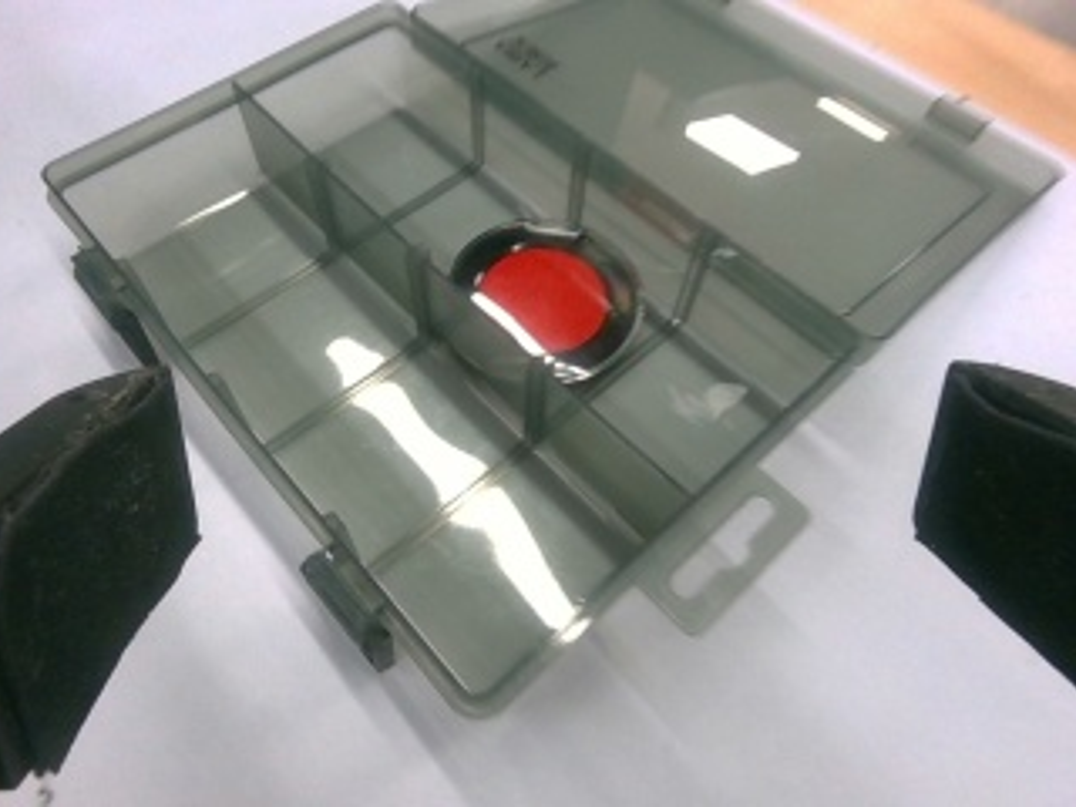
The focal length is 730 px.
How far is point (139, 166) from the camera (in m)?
0.23
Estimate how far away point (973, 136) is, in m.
0.27
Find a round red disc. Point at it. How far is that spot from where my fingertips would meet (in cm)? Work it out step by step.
Where the fingertips would meet: pixel (557, 445), depth ≈ 11.2 cm
Round red disc: pixel (543, 280), depth ≈ 23.2 cm
Forward = object depth - fingertip depth = 23.2 - 11.2 = 12.0 cm
Right of the fingertips ≈ 0.5 cm
Down from the fingertips ≈ -4.5 cm
Distance = √(forward² + right² + down²) = √(12.0² + 0.5² + (-4.5)²) = 12.8 cm
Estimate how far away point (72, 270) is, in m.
0.25
